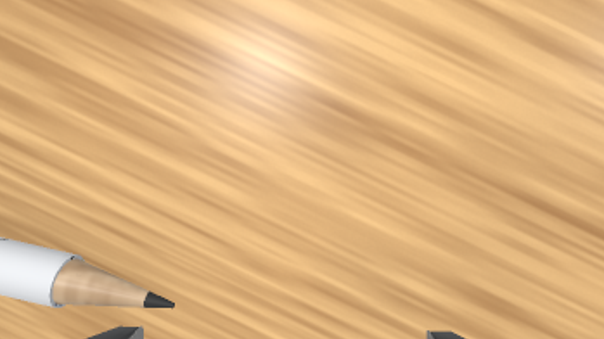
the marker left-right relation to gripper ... left
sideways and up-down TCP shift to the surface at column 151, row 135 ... left: 2 inches, then up: 2 inches
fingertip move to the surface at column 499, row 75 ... right: 2 inches, then up: 3 inches, then forward: 0 inches
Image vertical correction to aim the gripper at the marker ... up
